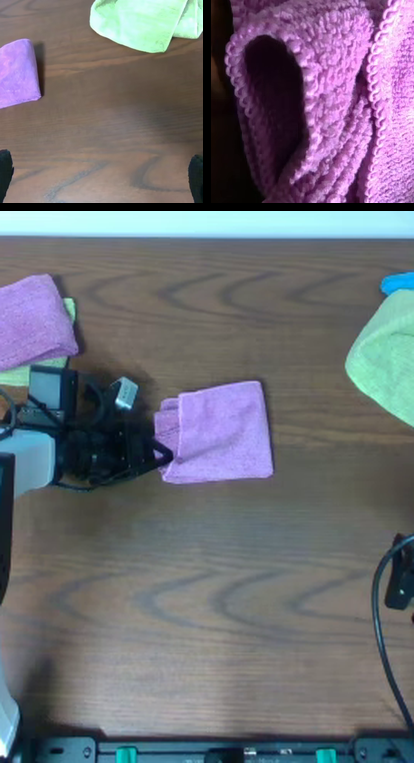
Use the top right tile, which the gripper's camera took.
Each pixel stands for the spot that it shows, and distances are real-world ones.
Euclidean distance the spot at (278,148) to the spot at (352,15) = 3.6 cm
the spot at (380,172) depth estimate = 8.5 cm
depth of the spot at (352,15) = 6.9 cm
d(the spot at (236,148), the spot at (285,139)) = 1.6 cm
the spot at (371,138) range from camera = 7.9 cm
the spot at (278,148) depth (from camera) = 7.1 cm
